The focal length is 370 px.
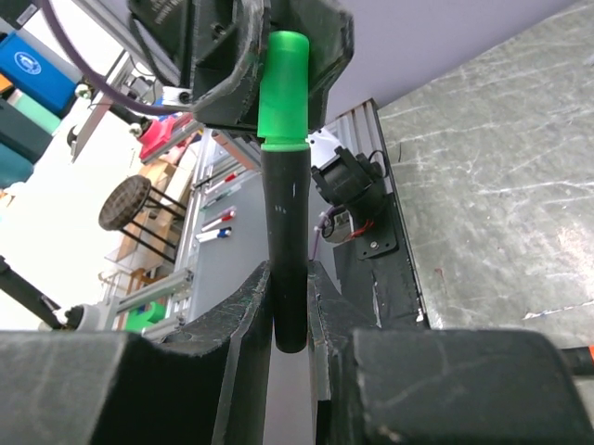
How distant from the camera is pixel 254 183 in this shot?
0.911 meters

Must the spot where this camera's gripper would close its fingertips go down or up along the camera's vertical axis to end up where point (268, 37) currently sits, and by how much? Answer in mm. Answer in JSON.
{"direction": "up", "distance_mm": 70}

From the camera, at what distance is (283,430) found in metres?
0.525

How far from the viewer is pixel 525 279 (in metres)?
0.446

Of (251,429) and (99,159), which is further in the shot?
(99,159)

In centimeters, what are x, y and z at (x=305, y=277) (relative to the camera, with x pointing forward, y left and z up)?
(12.2, -0.1, -1.9)

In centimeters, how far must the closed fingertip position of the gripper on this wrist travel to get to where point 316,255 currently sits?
52.0

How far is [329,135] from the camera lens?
53.0cm

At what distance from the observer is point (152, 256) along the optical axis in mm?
2073

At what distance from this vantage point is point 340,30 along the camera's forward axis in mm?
101

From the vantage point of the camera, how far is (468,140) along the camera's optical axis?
23.80 inches

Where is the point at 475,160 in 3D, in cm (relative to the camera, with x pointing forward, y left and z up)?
(57.5, -27.2, 9.5)

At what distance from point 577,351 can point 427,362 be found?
449 millimetres

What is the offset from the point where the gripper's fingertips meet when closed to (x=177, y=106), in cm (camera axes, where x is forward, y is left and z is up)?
(2.0, 5.4, 7.2)

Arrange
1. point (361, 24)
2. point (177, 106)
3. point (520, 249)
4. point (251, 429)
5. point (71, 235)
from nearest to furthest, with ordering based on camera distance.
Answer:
point (251, 429) < point (177, 106) < point (520, 249) < point (361, 24) < point (71, 235)

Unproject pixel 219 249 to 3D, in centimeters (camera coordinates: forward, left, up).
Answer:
(85.2, 19.7, -6.8)

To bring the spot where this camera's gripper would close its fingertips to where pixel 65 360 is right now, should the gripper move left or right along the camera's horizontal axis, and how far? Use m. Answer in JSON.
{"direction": "left", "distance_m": 0.016}

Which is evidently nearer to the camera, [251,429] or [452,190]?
[251,429]

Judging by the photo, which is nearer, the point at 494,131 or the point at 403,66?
the point at 494,131

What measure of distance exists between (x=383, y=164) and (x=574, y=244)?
1.099 ft

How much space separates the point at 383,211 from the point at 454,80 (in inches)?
12.20

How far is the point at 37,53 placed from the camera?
253.6cm

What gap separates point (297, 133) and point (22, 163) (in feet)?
8.778

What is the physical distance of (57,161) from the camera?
2271 millimetres

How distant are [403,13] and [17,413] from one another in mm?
774

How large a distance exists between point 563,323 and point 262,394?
43.3 centimetres

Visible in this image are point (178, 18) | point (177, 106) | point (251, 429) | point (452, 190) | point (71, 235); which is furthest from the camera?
point (71, 235)
